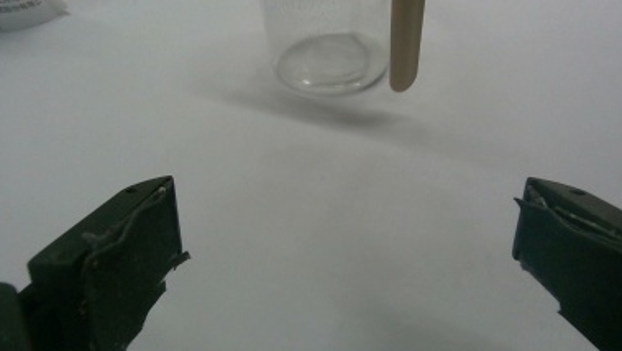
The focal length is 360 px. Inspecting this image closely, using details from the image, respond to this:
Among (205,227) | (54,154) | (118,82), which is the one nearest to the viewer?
(205,227)

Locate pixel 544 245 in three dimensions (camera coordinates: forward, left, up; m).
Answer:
(0.081, -0.053, -0.016)

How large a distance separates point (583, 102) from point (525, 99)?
0.031 metres

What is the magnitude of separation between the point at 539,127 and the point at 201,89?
20.5 cm

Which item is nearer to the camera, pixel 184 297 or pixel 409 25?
pixel 184 297

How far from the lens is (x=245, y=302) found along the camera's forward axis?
145mm

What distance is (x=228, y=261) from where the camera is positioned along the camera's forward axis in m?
0.157

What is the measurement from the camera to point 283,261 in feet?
0.509

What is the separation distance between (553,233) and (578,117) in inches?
6.15

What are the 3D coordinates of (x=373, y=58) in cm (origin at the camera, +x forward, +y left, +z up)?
(24.1, -4.3, 8.0)

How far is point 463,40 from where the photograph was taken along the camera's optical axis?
0.815ft

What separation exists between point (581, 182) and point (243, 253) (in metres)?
0.162

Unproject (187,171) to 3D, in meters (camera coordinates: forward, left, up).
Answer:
(0.192, 0.066, 0.002)

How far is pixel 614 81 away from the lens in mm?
209

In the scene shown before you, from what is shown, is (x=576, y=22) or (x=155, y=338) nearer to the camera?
(x=155, y=338)

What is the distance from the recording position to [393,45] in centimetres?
18.0

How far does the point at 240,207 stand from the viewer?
17.4cm

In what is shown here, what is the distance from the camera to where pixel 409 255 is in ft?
0.500

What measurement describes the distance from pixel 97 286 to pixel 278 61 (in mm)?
206

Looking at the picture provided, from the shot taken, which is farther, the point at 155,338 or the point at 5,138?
the point at 5,138

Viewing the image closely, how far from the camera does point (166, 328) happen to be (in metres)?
0.141

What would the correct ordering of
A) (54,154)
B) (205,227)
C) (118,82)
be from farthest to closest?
1. (118,82)
2. (54,154)
3. (205,227)

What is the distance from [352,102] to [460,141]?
0.066 m
